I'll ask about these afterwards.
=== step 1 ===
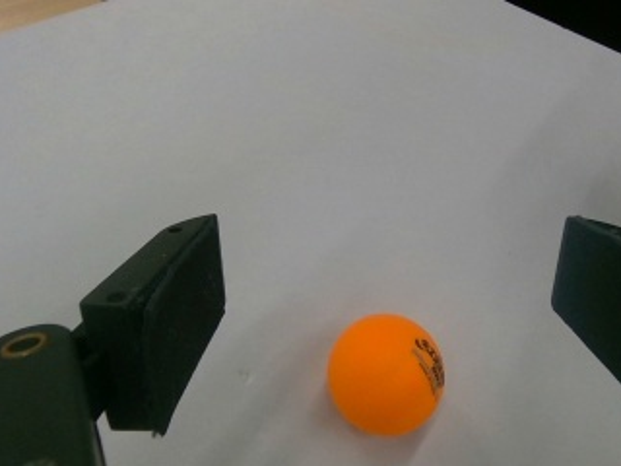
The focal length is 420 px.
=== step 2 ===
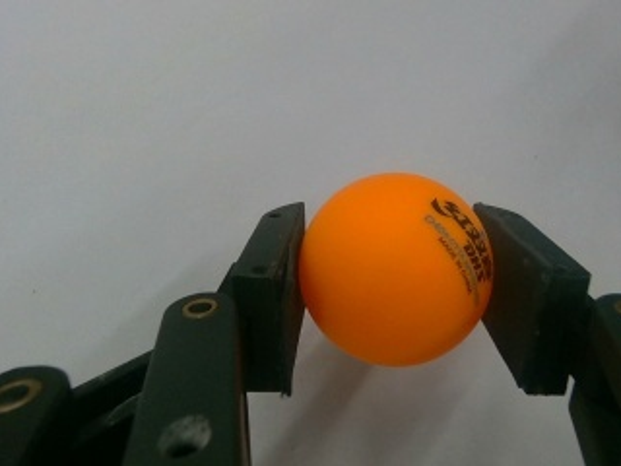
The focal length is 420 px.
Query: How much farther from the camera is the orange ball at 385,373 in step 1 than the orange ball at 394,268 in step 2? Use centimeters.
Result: 6.3 cm.
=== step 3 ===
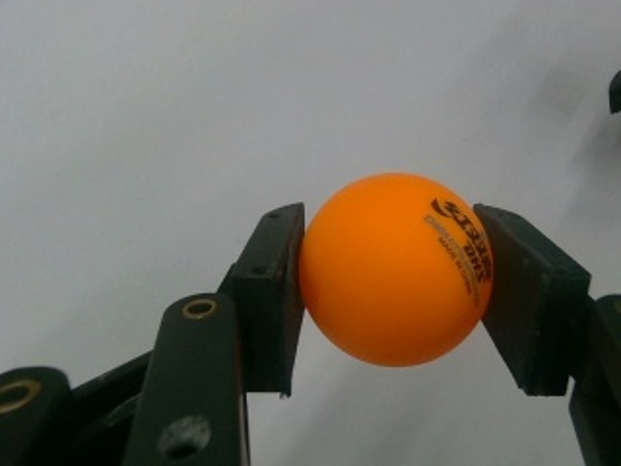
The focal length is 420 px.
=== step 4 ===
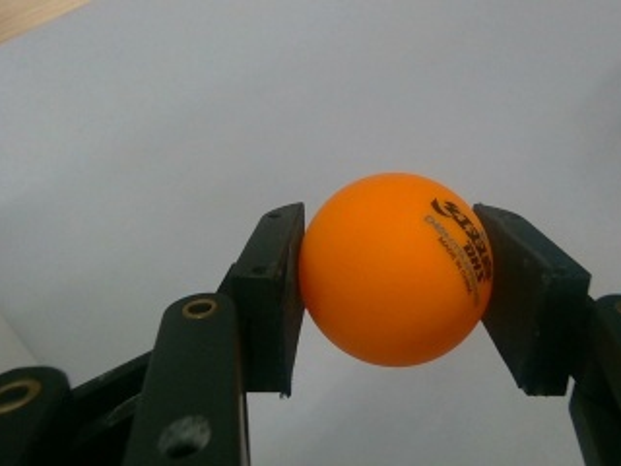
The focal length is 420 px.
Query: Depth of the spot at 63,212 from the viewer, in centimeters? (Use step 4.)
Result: Roughly 23.9 cm.
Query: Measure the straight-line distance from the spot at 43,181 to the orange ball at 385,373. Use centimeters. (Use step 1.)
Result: Roughly 18.0 cm.
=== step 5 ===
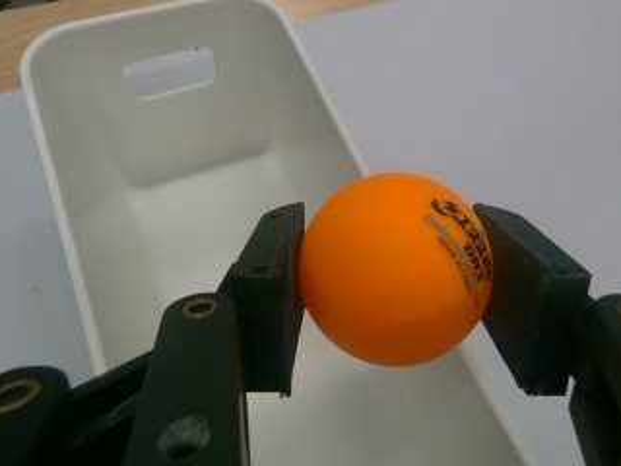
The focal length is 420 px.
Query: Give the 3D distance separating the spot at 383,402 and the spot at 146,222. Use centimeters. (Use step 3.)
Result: Roughly 13.6 cm.
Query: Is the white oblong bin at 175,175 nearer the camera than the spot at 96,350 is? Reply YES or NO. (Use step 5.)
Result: NO.
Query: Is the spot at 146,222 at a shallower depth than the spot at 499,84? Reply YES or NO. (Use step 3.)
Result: YES.
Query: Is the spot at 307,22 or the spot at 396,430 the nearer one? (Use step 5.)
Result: The spot at 396,430.
